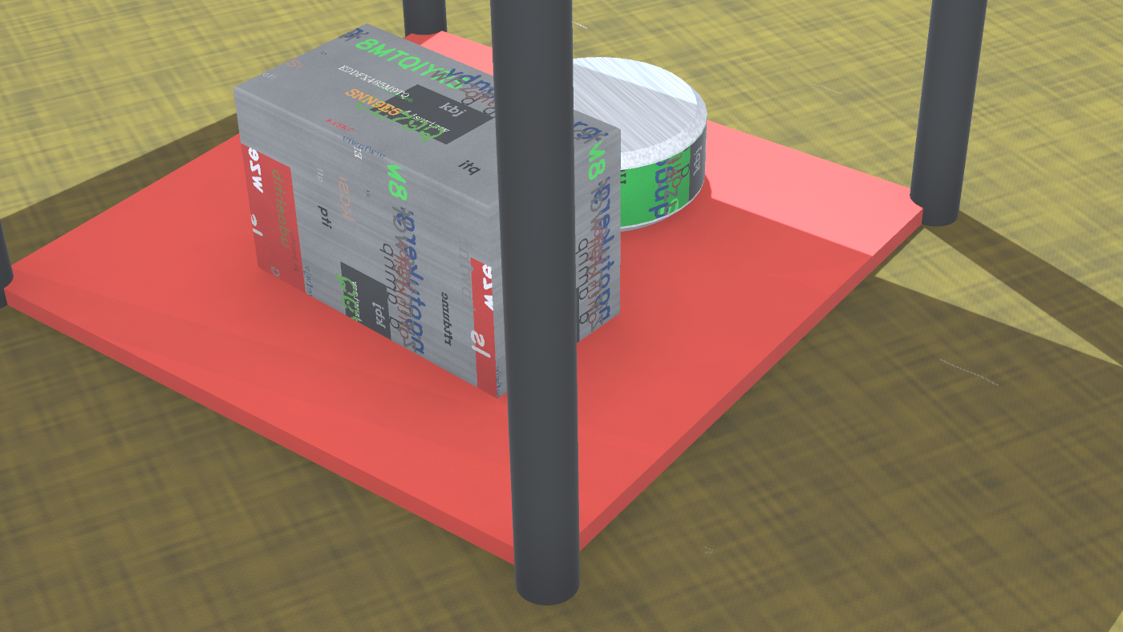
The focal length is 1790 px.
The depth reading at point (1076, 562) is 21.4 inches.
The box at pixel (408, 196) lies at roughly 22.8 inches from the camera.
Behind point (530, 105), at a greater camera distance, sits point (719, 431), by 6.4 inches.
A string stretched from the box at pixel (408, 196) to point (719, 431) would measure 5.1 inches.
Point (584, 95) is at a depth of 27.4 inches.
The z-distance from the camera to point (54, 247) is 26.8 inches.
